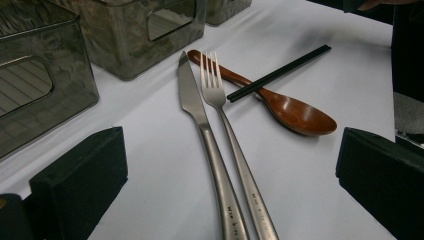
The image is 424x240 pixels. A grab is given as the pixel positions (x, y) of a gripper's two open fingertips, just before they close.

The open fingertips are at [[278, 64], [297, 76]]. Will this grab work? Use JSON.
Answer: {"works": true}

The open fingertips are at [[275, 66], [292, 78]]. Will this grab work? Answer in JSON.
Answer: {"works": true}

